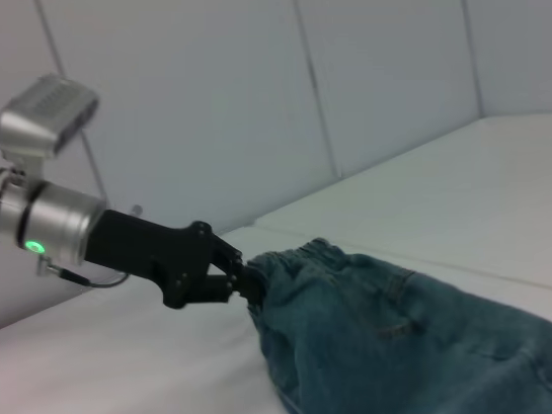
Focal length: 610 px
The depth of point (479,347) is 17.1 inches.
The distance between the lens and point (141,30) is 31.8 inches.
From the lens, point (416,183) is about 35.6 inches away.
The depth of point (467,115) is 45.3 inches.
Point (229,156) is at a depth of 35.6 inches.
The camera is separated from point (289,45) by 36.5 inches.
